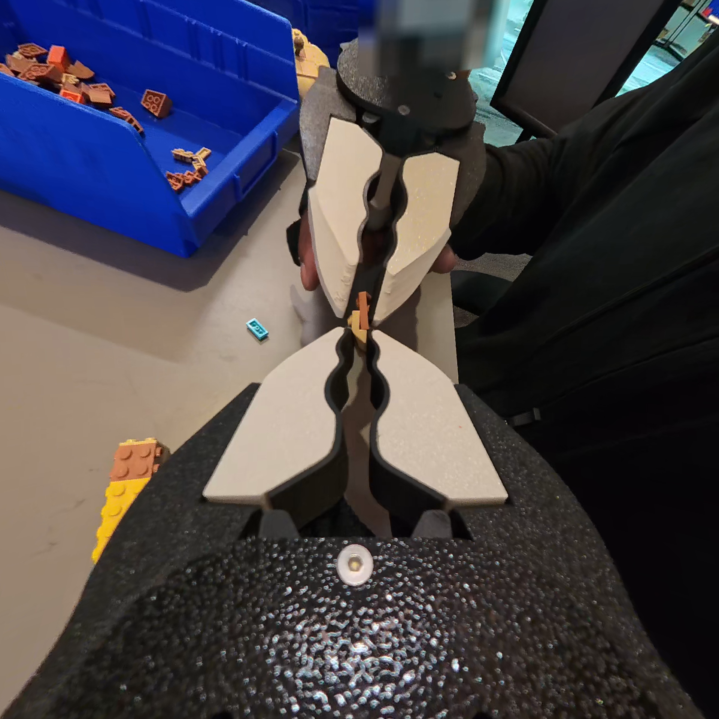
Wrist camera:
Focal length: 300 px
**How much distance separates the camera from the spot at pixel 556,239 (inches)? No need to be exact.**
About 11 inches from the camera.

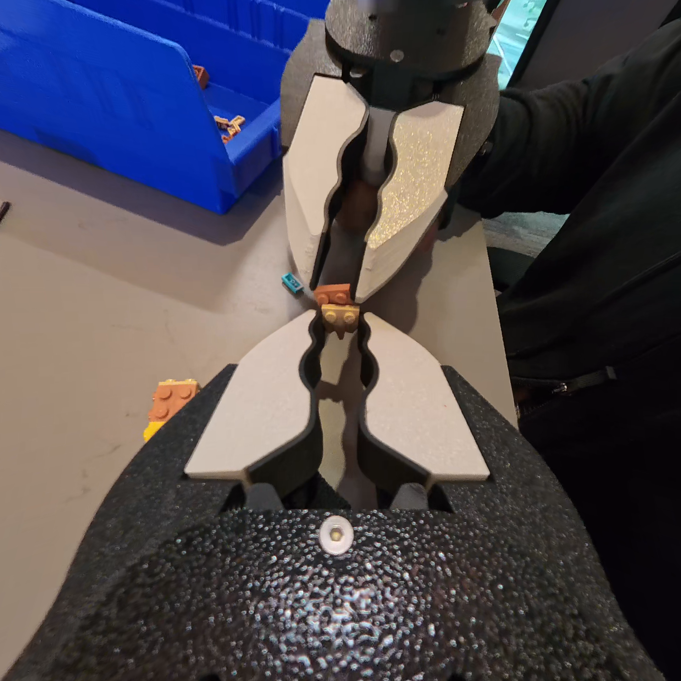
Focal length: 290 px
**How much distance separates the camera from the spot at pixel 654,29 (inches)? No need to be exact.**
About 19 inches from the camera.

